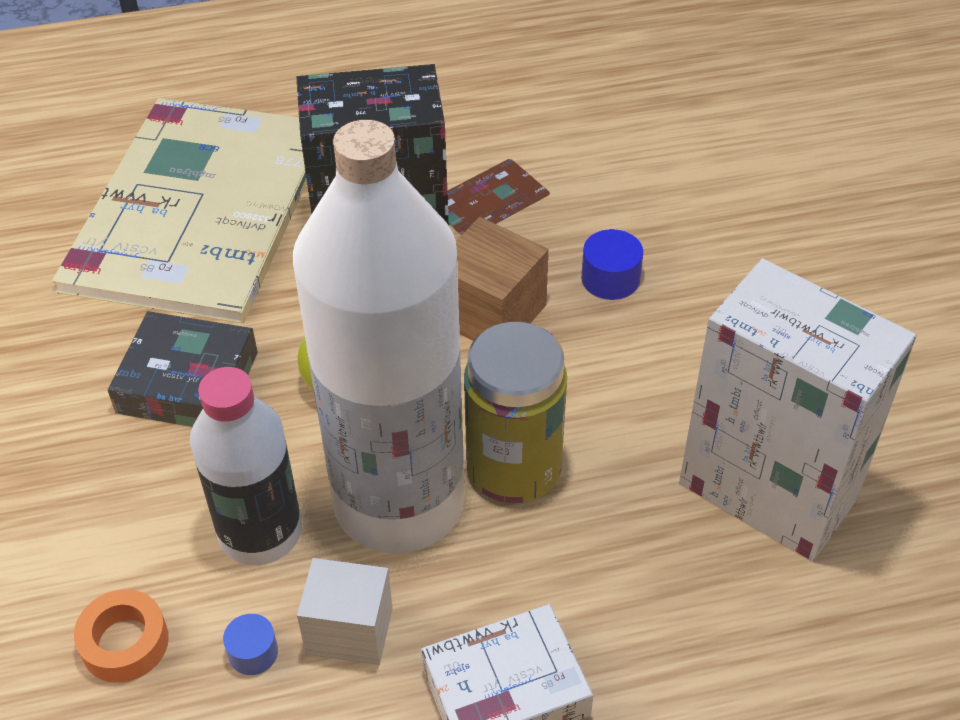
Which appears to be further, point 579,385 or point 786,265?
point 786,265

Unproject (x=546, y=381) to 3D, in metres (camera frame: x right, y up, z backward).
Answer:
(0.040, -0.013, -0.813)

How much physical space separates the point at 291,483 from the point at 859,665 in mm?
365

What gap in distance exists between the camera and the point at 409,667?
0.822 m

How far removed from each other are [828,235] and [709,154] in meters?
0.126

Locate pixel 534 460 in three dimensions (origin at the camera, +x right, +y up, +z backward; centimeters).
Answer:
(3.5, -6.4, -85.9)

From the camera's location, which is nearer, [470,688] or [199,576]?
[470,688]

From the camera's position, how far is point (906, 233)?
1058 millimetres

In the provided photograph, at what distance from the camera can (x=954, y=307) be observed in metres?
1.008

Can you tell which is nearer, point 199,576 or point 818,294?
point 818,294

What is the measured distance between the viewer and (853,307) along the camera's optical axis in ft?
2.570

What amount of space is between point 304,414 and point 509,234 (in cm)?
19.6

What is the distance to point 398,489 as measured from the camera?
81.9 cm

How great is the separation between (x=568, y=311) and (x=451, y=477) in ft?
0.705

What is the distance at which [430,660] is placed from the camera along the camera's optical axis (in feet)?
2.607

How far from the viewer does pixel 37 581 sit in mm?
864

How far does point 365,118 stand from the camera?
91.2 cm
